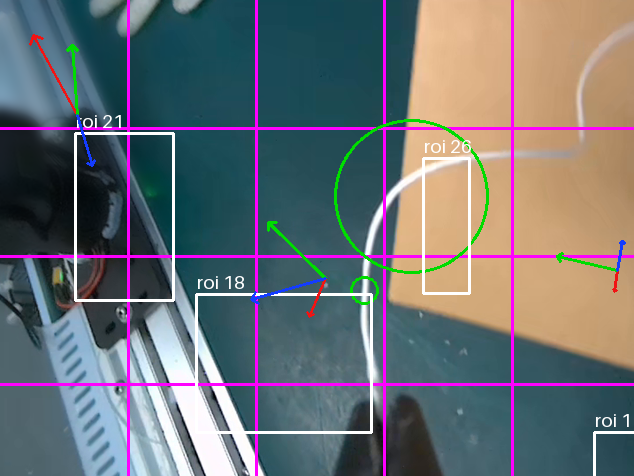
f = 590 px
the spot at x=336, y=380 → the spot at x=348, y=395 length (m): 0.012
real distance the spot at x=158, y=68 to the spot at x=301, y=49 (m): 0.151
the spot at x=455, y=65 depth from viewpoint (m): 0.176
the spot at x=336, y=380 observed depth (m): 0.430
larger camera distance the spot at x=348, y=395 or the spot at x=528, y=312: spot at x=348, y=395
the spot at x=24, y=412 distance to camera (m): 0.556
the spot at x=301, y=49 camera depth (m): 0.484
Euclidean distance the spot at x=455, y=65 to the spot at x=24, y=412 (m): 0.503
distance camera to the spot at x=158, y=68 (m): 0.554
